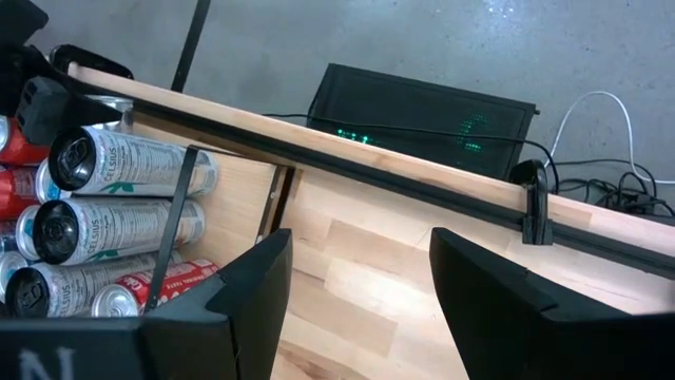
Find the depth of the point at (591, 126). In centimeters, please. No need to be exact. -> 102
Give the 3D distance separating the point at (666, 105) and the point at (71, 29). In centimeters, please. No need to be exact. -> 256
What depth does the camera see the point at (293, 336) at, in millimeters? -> 429
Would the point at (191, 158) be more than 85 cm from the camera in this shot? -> no
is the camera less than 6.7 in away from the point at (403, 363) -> no
